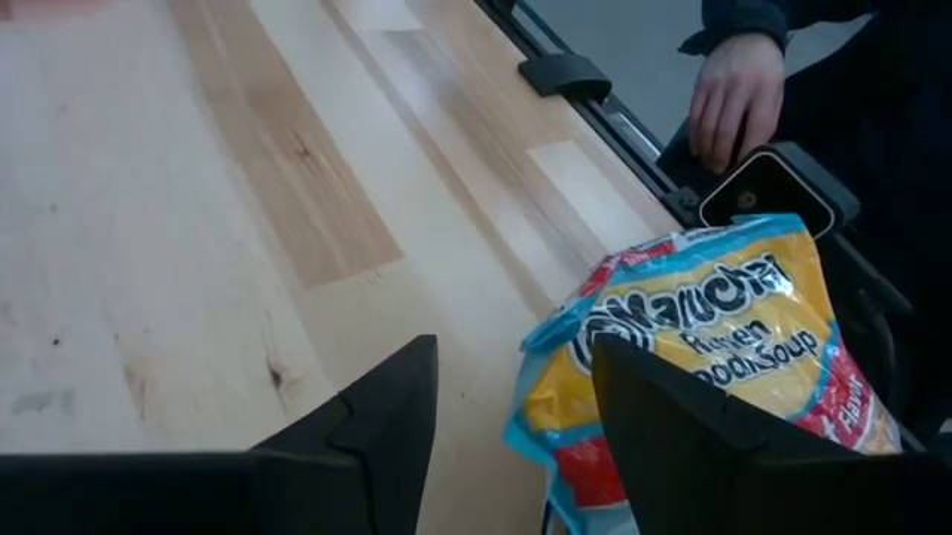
the packet near (743, 311) from gripper fingertips = 8.3 centimetres.
